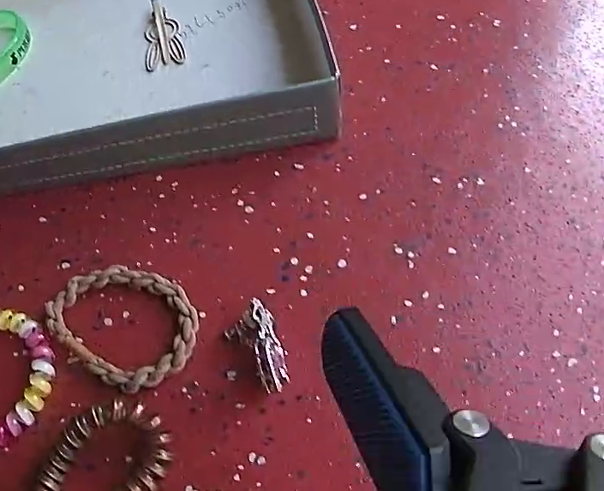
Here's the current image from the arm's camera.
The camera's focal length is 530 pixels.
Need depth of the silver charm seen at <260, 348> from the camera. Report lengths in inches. Approximately 6.9 in.
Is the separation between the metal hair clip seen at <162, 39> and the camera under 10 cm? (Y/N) N.
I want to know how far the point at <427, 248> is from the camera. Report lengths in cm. Approximately 20.7 cm.
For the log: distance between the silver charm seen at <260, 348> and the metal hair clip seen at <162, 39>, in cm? Approximately 18.6 cm.
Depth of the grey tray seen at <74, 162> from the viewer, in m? Approximately 0.214 m.
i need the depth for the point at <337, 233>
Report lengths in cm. Approximately 21.2 cm.
